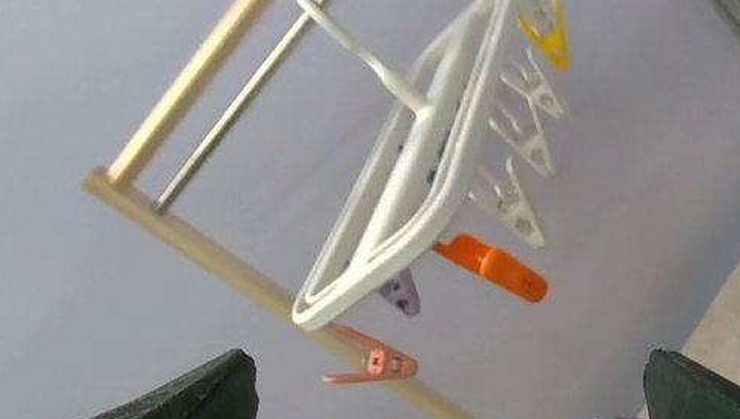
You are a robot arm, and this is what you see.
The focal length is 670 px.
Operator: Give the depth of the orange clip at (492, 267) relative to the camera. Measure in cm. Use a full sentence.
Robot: The distance between the lens and the orange clip at (492, 267) is 32.4 cm.
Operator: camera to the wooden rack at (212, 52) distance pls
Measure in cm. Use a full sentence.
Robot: The wooden rack at (212, 52) is at a depth of 44.6 cm.
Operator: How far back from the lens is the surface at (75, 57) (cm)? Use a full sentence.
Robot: The depth of the surface at (75, 57) is 63.2 cm.
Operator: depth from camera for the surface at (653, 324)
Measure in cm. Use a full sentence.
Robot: Looking through the camera, the surface at (653, 324) is about 77.6 cm away.
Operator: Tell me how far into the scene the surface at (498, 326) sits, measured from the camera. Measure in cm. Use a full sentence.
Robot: The depth of the surface at (498, 326) is 73.1 cm.
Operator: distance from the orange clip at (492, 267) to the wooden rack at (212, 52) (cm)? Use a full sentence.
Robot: Going straight from the orange clip at (492, 267) to the wooden rack at (212, 52) covers 23.5 cm.
